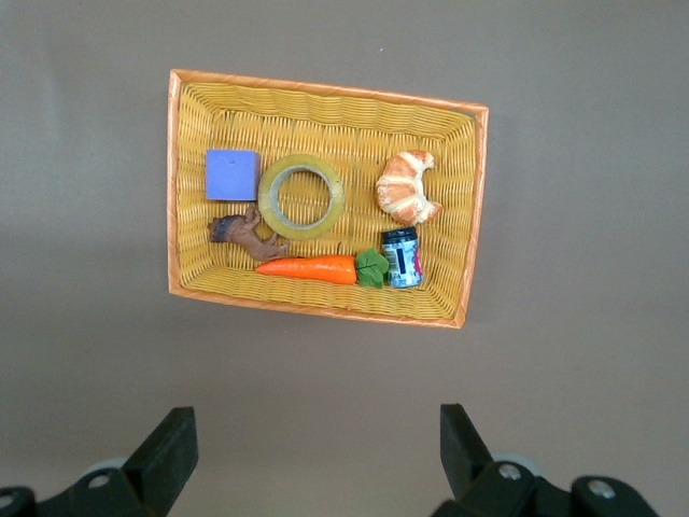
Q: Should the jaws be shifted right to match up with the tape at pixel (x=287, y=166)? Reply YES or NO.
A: NO
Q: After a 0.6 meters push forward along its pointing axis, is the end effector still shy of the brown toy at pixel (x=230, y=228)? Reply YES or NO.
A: NO
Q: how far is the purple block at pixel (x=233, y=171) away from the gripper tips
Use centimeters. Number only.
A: 41.4
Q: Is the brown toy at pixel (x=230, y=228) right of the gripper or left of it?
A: left
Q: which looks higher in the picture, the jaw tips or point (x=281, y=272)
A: point (x=281, y=272)
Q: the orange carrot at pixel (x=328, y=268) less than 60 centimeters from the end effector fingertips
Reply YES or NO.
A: YES
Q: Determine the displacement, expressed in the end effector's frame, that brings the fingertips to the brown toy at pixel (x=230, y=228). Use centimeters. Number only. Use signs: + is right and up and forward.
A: [-14.2, 5.5, 40.7]
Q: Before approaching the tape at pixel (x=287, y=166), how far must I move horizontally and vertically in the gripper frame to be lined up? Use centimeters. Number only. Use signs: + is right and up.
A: [-6.1, 13.6]
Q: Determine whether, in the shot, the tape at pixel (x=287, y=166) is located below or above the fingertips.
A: above
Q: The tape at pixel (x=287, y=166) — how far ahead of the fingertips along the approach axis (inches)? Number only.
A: 15.3
